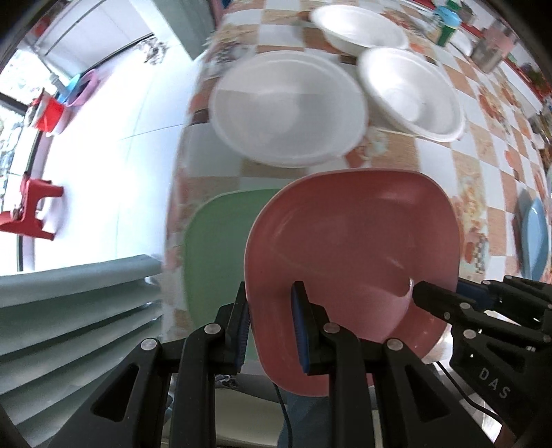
<question>Work out whether point (154,183) or point (378,152) is the more distant one.</question>
<answer>point (154,183)</answer>
<question>Depth of point (120,228) minus depth of point (319,87)? Give it in centimetres. No need to be exact.</question>
<answer>approx. 66 cm</answer>
<question>Would you say point (431,113) is behind point (110,153), depth-wise, from the camera's view? Yes or no?</question>
<answer>no</answer>
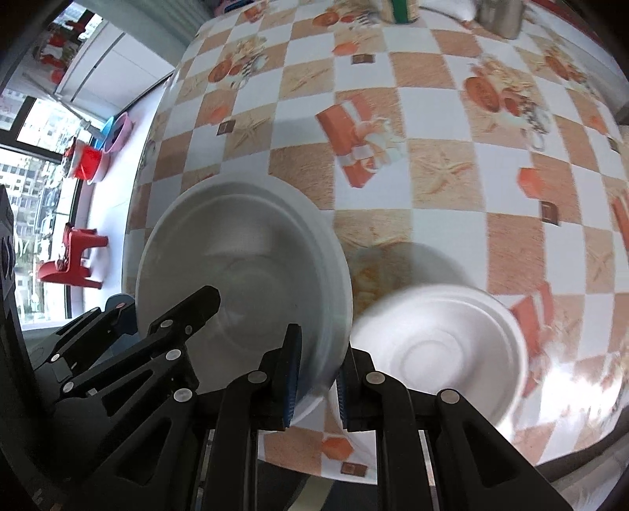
<question>Work out whether point (324,102) or point (113,246) is the more distant one.</question>
<answer>point (113,246)</answer>
<question>Depth of point (157,188) minus depth of point (328,287)? Give it in centimetres. No need to be exact.</question>
<answer>approx. 22 cm</answer>
<question>Would you say point (397,80) is behind point (210,85), depth-wise, from the camera's view? Yes or no?</question>
<answer>no</answer>
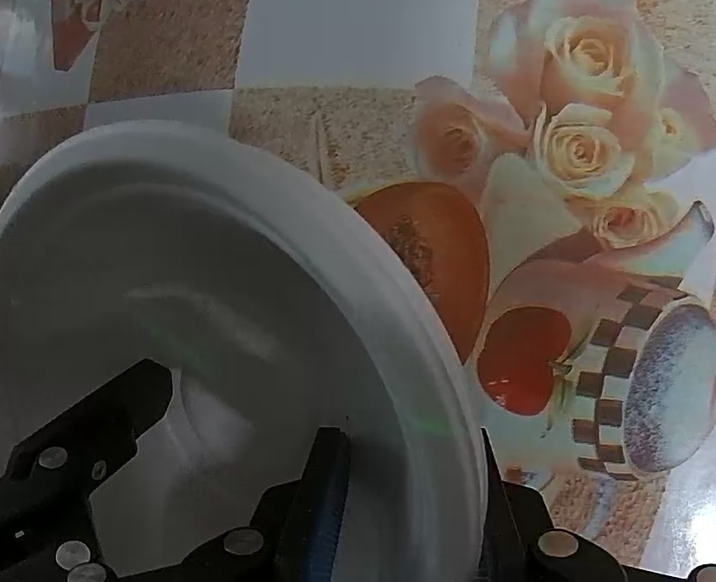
<question>Work out whether point (518,323) or point (62,433) is the more distant one.</question>
<answer>point (518,323)</answer>
